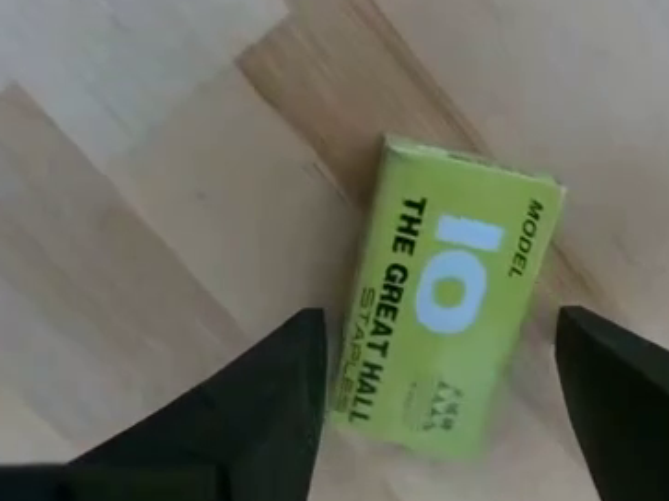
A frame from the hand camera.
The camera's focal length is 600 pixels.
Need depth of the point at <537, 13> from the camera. about 9.0 centimetres
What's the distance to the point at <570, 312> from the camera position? about 10.1 centimetres
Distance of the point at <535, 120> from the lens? about 9.4 centimetres
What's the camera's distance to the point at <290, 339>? about 9.0 centimetres
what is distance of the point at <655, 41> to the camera about 8.9 centimetres
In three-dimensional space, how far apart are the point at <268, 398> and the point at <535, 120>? about 6.0 centimetres
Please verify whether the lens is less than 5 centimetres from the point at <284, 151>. no
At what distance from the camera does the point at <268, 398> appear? about 7.2 centimetres
